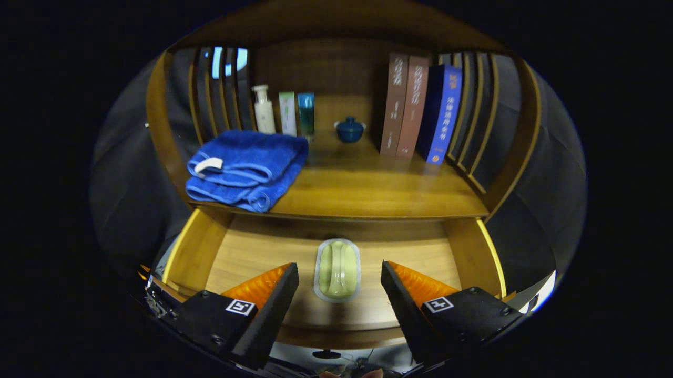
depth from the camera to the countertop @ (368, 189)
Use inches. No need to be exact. 10
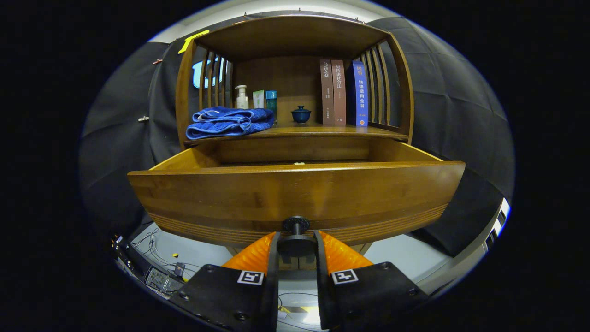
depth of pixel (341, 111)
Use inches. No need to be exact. 17
